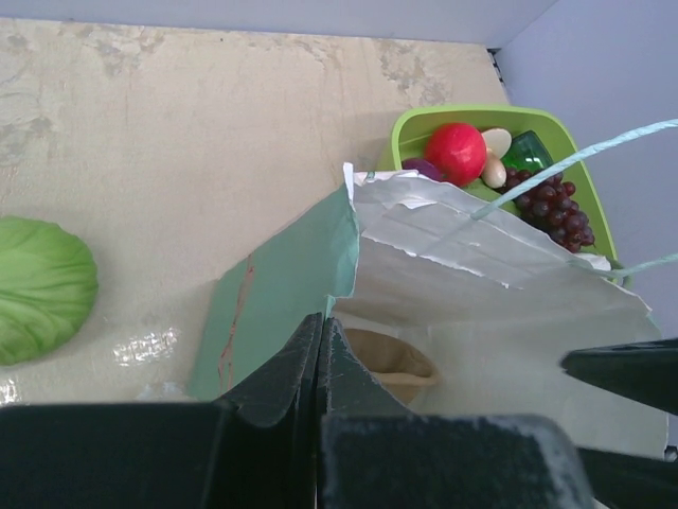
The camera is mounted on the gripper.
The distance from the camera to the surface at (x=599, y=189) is 0.668 m.
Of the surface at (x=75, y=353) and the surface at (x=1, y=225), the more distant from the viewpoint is the surface at (x=75, y=353).
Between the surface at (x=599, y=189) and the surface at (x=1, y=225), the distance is 0.759 m.
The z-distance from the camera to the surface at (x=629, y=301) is 0.237 m.
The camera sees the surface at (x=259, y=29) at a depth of 0.487 m.
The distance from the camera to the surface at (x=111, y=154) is 0.376 m.
